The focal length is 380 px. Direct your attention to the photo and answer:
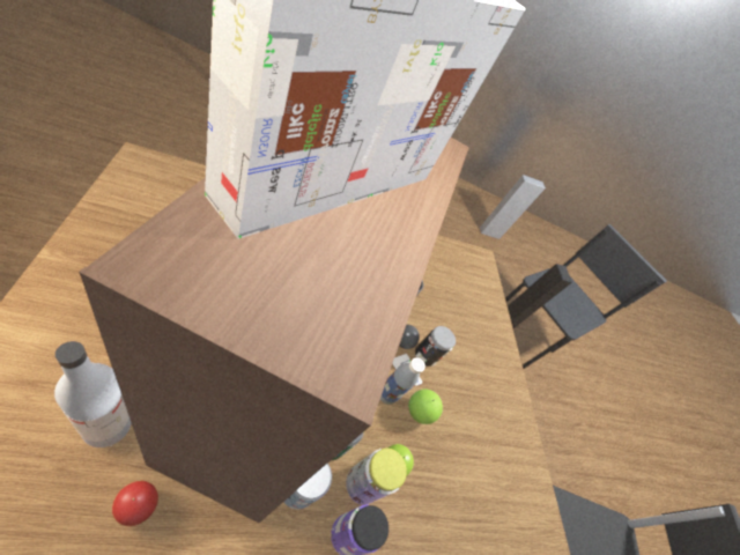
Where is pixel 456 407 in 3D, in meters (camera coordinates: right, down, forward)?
(0.222, 0.335, 0.981)

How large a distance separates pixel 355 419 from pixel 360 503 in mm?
600

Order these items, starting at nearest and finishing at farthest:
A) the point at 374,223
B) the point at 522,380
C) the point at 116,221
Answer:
the point at 374,223 → the point at 116,221 → the point at 522,380

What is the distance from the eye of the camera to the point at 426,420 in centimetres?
87.4

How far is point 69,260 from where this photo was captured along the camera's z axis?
0.854m

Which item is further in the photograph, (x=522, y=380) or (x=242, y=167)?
(x=522, y=380)

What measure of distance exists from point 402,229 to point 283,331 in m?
0.185

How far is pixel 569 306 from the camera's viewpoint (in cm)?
223.2

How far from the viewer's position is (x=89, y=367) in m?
0.510

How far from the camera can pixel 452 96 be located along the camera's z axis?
37.7 cm

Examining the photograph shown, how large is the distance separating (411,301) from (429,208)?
14.8 cm

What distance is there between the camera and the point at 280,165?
29.0cm

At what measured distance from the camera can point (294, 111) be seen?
257mm

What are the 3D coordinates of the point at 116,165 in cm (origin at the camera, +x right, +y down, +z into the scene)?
(-70.7, -31.1, 105.9)

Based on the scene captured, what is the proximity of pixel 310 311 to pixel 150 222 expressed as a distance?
0.146 metres

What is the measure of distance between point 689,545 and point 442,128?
1.722 m

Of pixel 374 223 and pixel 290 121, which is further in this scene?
pixel 374 223

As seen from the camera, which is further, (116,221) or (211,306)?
(116,221)

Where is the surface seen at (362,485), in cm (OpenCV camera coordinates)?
(-1.4, 38.3, 70.3)

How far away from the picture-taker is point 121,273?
27.1 centimetres

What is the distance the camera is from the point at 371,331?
0.317 meters

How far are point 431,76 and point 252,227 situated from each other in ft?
0.663

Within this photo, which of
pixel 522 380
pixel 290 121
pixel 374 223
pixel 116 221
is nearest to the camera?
pixel 290 121
